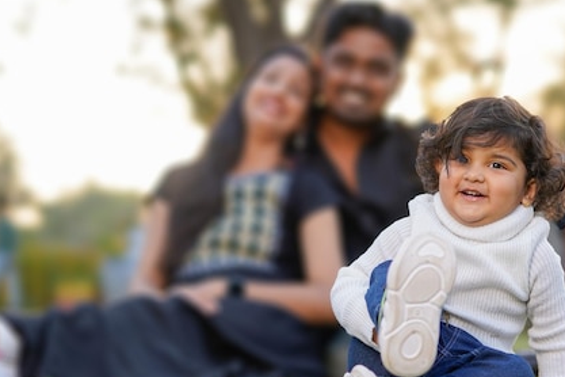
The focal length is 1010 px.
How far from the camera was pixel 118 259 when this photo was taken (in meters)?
14.3

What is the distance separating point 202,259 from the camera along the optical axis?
504cm

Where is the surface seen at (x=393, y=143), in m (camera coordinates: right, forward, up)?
(0.58, 5.25, 0.24)

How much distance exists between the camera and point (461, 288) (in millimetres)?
2410

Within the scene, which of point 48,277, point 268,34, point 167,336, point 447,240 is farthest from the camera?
point 48,277

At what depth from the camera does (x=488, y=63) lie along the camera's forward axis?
15.2m

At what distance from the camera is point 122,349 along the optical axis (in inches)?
178

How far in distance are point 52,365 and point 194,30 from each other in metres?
10.2

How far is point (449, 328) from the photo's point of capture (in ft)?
7.94

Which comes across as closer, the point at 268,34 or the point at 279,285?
the point at 279,285

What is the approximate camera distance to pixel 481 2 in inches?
549

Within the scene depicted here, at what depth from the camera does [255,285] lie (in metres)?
4.78

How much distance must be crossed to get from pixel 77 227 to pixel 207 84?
21.3m

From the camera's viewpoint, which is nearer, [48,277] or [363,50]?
[363,50]

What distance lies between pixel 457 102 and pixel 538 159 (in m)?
0.34

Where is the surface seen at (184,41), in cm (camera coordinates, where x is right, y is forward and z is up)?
(-135, 1428, 204)

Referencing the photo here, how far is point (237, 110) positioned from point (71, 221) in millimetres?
29816

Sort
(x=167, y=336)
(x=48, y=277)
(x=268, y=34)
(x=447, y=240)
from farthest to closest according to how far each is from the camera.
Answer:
(x=48, y=277), (x=268, y=34), (x=167, y=336), (x=447, y=240)

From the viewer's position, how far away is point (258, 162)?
523 cm

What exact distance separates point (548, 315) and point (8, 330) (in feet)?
9.56

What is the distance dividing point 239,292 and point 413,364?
2578mm

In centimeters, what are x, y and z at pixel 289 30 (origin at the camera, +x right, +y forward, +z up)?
(9, 1267, 195)

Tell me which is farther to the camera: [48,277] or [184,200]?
[48,277]
